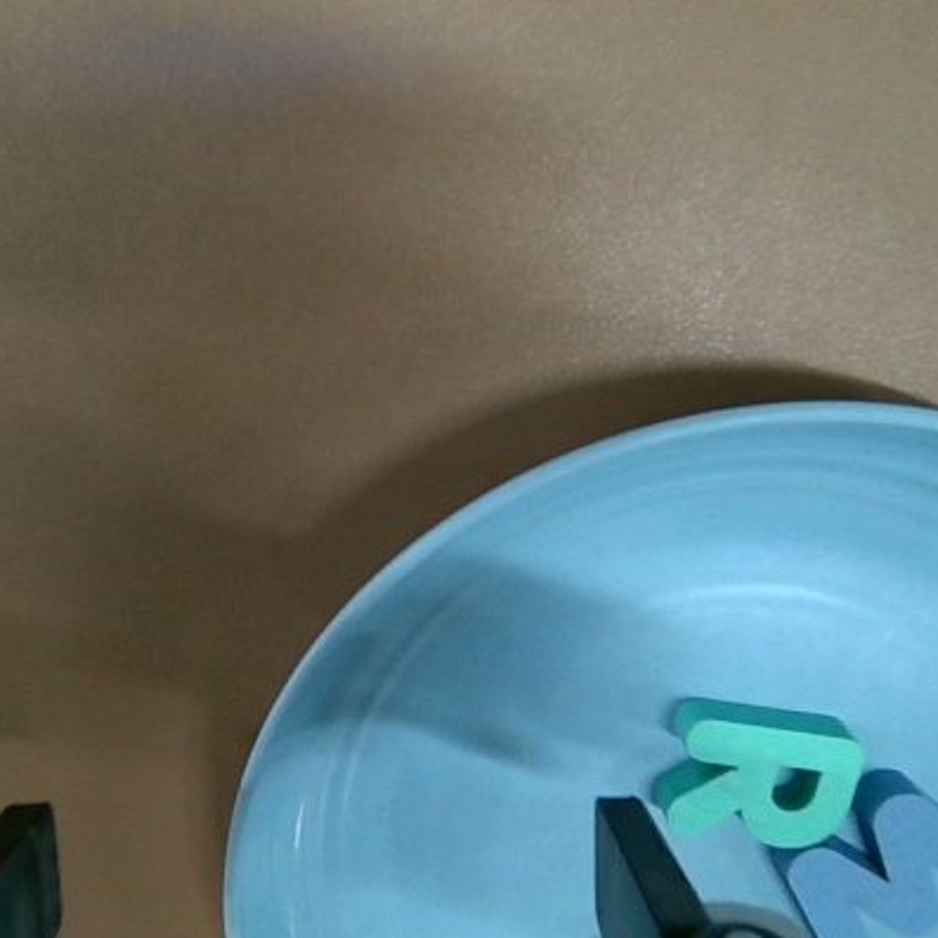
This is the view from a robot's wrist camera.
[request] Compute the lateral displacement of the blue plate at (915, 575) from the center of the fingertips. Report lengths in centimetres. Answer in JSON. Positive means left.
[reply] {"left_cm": -10.6}
